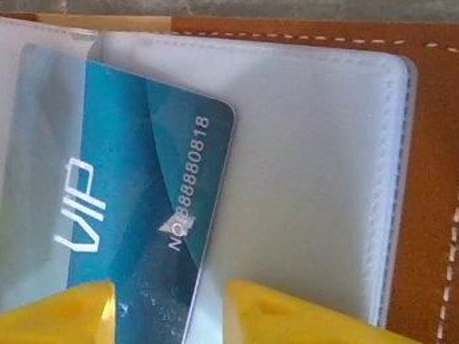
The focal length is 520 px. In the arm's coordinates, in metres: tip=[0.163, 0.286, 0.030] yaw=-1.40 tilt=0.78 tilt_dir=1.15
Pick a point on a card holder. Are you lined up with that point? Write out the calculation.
Card holder: at (444, 182)
Going straight down, the gripper lands at: (197, 292)
Gap right in the image ≈ 0.041 m
Gap up in the image ≈ 0.025 m
Image right, in the arm's axes = (cos(yaw), sin(yaw)) = (cos(-1.40), sin(-1.40)) = (0.170, -0.985)
Image up, in the arm's axes = (-sin(yaw), cos(yaw)) = (0.985, 0.170)
Move = gap right * image right + gap up * image up = 0.041 * (0.170, -0.985) + 0.025 * (0.985, 0.170) = (0.032, -0.036) m
Goal = tip + move = (0.163, 0.286) + (0.032, -0.036) = (0.195, 0.250) m
Distance to move = sqrt(0.032^2 + (-0.036)^2) = 0.048 m
Lined up (within 0.02 m)? 0.048 >= 0.02, so no
